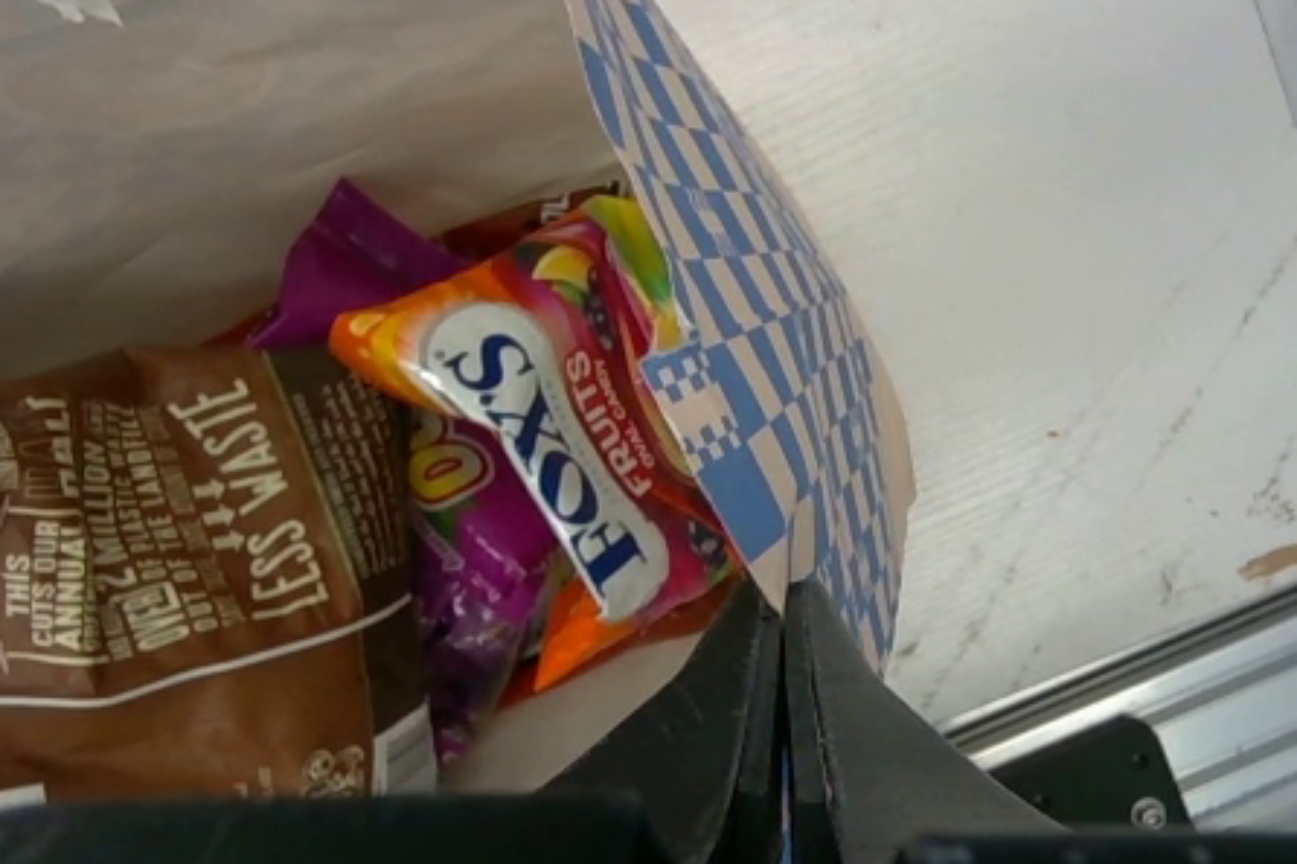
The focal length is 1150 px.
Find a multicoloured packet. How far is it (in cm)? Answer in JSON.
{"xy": [527, 344], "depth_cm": 30.9}
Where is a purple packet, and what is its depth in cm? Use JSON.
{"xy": [484, 542], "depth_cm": 34.2}
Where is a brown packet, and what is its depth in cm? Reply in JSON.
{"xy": [126, 562], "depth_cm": 27.2}
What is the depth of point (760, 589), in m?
0.135
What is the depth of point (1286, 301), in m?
0.430
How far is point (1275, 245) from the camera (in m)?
0.428
